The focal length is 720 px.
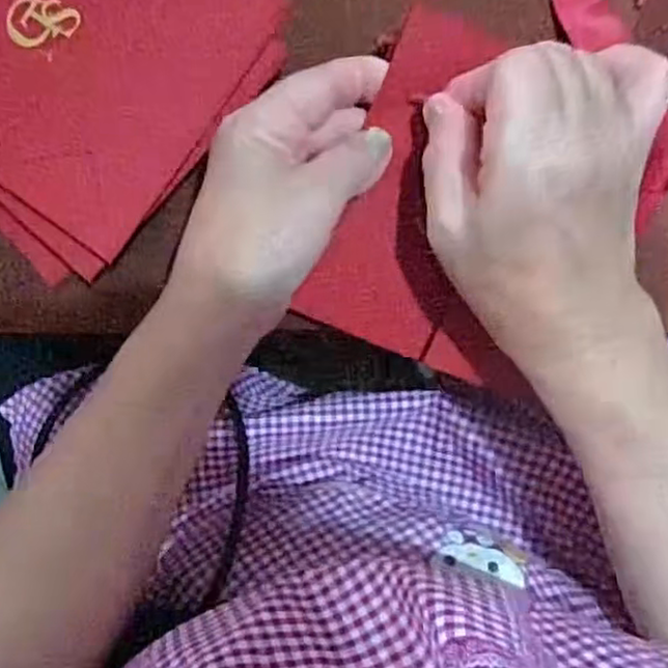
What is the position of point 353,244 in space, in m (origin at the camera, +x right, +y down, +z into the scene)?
(0.008, -0.042, 0.347)

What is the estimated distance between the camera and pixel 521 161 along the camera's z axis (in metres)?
0.271

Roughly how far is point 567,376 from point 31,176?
25.1 centimetres

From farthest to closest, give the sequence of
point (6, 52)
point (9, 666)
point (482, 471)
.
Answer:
point (482, 471)
point (6, 52)
point (9, 666)

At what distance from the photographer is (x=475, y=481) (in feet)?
1.329

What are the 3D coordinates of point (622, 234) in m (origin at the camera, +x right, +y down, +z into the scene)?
(0.110, -0.037, 0.297)

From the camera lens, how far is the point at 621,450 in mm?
302

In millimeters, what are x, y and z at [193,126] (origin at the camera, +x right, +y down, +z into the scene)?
(-65, -95, 333)

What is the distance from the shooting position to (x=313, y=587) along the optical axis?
0.925ft

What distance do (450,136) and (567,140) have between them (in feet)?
0.156

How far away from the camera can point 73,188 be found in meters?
0.329

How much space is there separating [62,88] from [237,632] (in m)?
0.248

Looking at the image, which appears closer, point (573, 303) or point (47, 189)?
point (573, 303)

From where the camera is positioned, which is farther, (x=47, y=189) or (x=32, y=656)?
(x=47, y=189)

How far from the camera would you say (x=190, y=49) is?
0.332m

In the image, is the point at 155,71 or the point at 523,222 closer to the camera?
the point at 523,222

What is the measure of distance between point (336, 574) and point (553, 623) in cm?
8.3

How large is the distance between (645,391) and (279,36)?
21.9 centimetres

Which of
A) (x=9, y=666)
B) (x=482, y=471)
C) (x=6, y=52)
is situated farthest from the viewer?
(x=482, y=471)

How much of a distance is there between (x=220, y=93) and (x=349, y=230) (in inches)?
3.37

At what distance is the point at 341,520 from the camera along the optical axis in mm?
361

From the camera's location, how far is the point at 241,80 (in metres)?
0.334

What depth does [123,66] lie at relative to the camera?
32.7 centimetres
